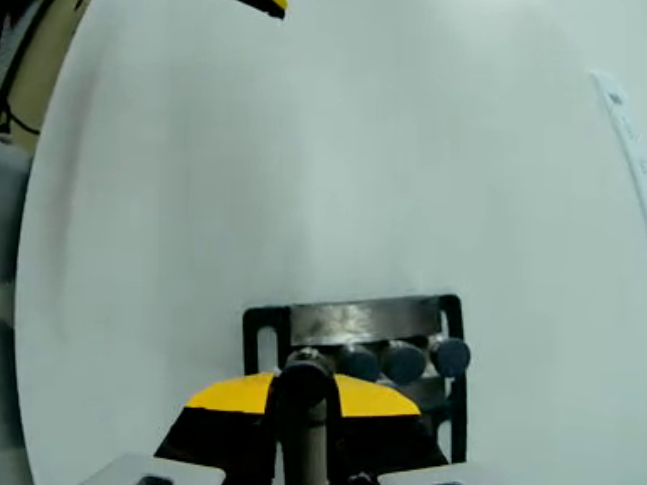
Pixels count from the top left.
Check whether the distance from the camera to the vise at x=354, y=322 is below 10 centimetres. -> No.
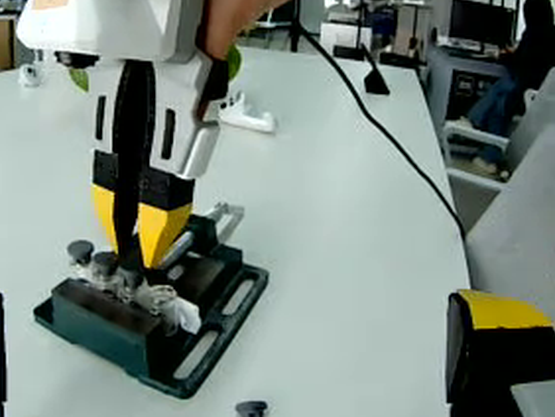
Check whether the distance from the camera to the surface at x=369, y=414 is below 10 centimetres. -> No.
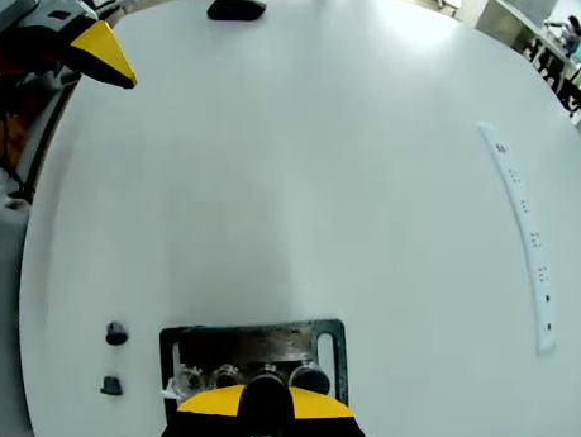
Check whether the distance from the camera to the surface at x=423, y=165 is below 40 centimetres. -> Yes.
